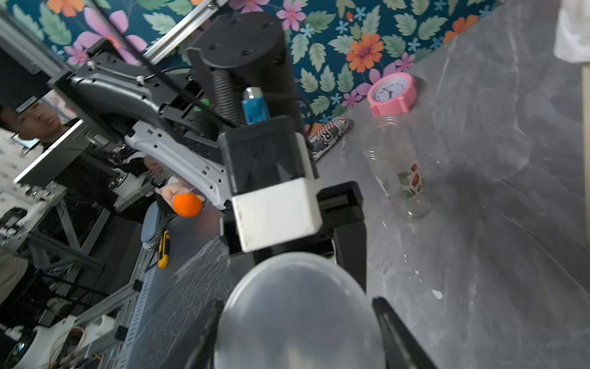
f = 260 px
Does the camera see the point at (70,77) from a shorter distance than the point at (494,59)?
Yes.

Let me know whether the point at (443,3) is farther from the camera than 100 centimeters.
No.

Does the gap between the lens and the point at (583,272) exceed 51 centimeters?
No.

How far is the point at (61,325) away from the point at (109,123)? Give it in cm. No need to be exact. Leave out the unit.
78

Order the point at (109,123) and the point at (61,325) by distance to the camera: which is closest?
point at (109,123)

From this vantage point, how far off is the point at (504,167)? Give it in cm. No need to be exact. Leave out the unit.
40

